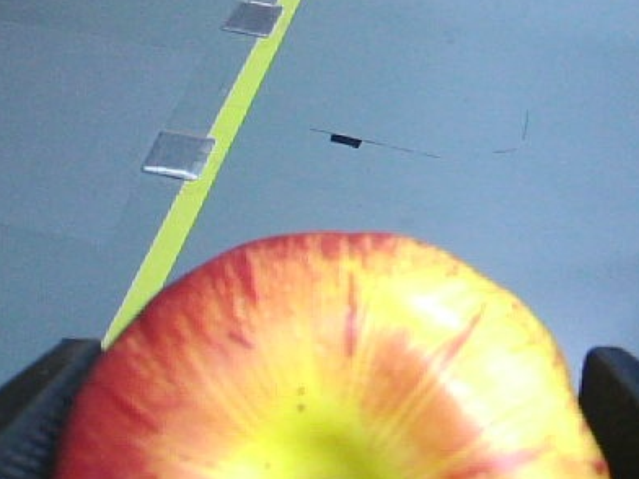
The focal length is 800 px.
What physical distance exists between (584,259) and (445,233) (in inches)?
9.92

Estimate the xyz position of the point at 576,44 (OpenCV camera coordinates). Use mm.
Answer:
(575, -437, 1771)

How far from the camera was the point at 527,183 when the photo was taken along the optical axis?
5.085ft

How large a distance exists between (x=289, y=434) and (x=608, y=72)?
1775 mm

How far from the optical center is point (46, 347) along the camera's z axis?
1.365 metres

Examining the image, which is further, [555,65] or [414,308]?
[555,65]

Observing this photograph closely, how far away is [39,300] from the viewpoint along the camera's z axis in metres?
1.454

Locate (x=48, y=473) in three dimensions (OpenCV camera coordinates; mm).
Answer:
(-33, 29, 103)

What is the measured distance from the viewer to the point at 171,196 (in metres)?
1.576

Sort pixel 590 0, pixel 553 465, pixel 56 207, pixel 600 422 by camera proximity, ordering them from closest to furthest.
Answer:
pixel 553 465, pixel 600 422, pixel 56 207, pixel 590 0

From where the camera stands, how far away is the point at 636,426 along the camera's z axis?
0.110 meters

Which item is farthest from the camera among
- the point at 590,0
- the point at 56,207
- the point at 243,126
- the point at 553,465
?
the point at 590,0

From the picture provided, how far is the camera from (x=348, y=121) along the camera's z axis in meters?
1.671

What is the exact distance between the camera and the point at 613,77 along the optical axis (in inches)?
67.24

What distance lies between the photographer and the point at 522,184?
1.548 metres

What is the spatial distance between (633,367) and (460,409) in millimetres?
40

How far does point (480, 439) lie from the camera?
0.100 m

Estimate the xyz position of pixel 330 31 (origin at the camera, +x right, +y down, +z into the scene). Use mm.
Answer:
(24, -482, 1842)

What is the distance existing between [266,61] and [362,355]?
5.723 feet

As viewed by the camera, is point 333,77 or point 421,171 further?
point 333,77

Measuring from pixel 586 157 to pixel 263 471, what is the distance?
1.585 meters

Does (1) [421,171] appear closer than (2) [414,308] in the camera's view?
No

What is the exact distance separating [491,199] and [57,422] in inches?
57.90
